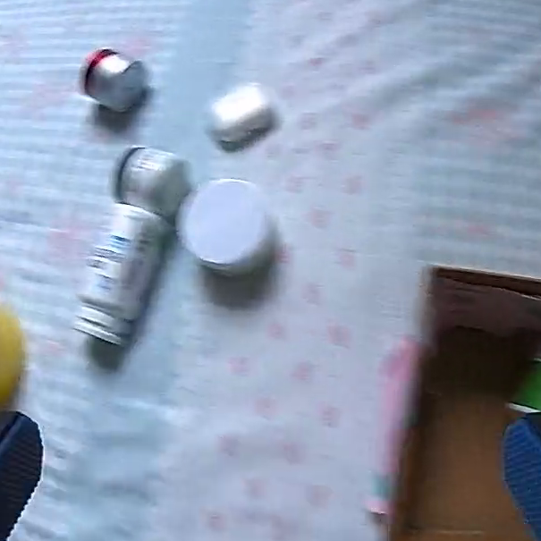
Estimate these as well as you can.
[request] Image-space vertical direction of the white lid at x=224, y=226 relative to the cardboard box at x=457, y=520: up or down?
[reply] up
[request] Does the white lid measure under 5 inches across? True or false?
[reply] True
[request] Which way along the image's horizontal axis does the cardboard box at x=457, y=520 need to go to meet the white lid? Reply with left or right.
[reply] left
